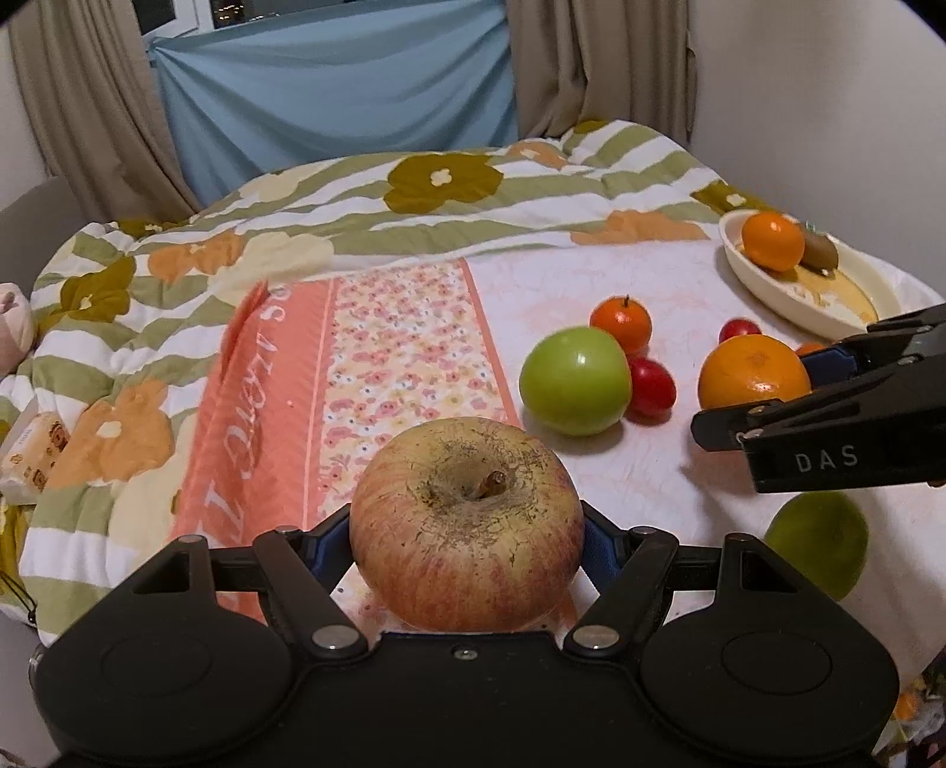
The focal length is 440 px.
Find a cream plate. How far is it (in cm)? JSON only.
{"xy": [839, 324], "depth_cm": 22.7}
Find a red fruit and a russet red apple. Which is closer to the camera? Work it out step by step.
Red fruit: pixel (651, 382), depth ≈ 21.2 cm
Russet red apple: pixel (467, 521), depth ≈ 10.6 cm
Depths: 10.6 < 21.2
Closer to the camera: russet red apple
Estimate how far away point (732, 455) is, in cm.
20.7
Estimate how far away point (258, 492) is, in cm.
20.5
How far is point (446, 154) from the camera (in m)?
0.928
